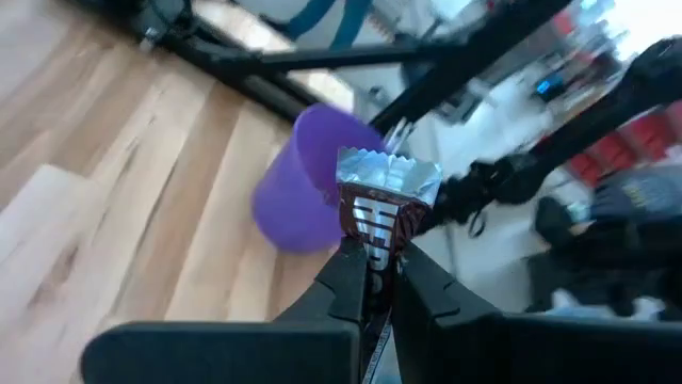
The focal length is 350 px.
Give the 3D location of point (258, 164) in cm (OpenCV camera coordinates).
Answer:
(-10.4, -3.7, 42.4)

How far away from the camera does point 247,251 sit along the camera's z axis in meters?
0.359

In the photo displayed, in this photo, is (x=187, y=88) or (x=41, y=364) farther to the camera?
(x=187, y=88)

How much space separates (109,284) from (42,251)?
51mm

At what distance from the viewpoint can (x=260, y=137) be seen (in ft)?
1.470

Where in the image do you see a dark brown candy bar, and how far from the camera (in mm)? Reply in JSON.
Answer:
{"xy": [375, 218], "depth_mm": 96}

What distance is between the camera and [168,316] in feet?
0.936

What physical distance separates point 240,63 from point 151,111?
0.125 metres

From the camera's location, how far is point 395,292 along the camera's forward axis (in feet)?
0.256

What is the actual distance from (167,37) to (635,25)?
12.073 ft

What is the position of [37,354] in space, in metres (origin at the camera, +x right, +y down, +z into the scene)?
(-0.202, 0.105, 0.226)

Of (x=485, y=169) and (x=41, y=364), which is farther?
(x=485, y=169)

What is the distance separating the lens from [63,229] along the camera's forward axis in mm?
266

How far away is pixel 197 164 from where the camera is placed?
1.214ft

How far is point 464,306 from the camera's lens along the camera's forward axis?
0.064 meters

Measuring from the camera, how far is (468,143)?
2.535 metres

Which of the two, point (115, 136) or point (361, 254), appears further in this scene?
point (115, 136)

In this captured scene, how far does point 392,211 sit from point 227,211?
0.304 metres
